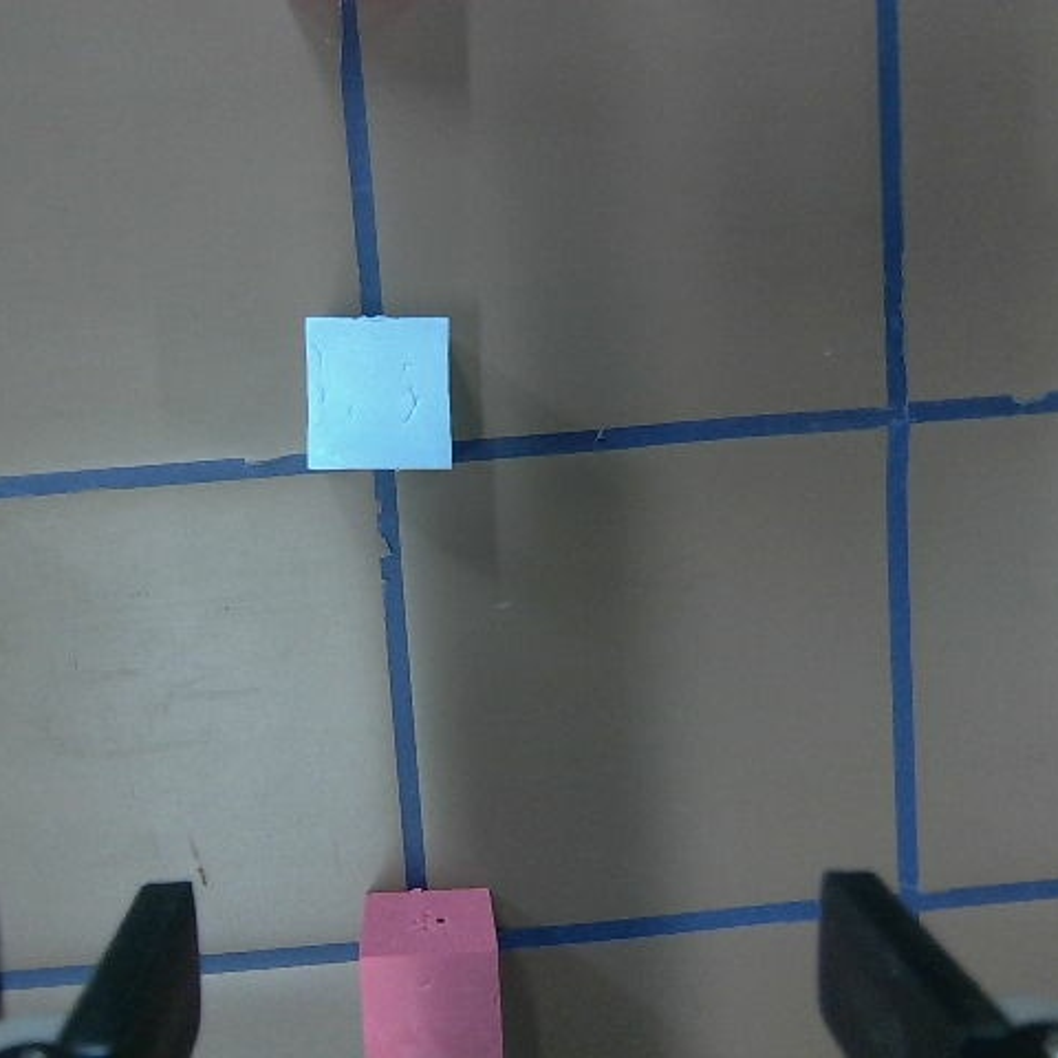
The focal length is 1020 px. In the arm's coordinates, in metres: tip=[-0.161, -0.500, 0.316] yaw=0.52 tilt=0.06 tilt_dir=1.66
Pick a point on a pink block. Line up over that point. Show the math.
Pink block: pixel (428, 957)
Going straight down, the gripper lands at: (437, 616)
Gap right in the picture ~ -0.007 m
Gap up in the picture ~ -0.140 m
Picture right, in the arm's axes = (cos(yaw), sin(yaw)) = (cos(0.52), sin(0.52)) = (0.868, 0.497)
Picture up, in the arm's axes = (-sin(yaw), cos(yaw)) = (-0.497, 0.868)
Move = gap right * picture right + gap up * picture up = -0.007 * (0.868, 0.497) + (-0.140) * (-0.497, 0.868) = (0.064, -0.125) m
Goal = tip + move = (-0.161, -0.500) + (0.064, -0.125) = (-0.097, -0.625) m
Distance to move = sqrt(0.064**2 + (-0.125)**2) = 0.140 m
Already lined up (within 0.02 m)? 0.140 >= 0.02, so no
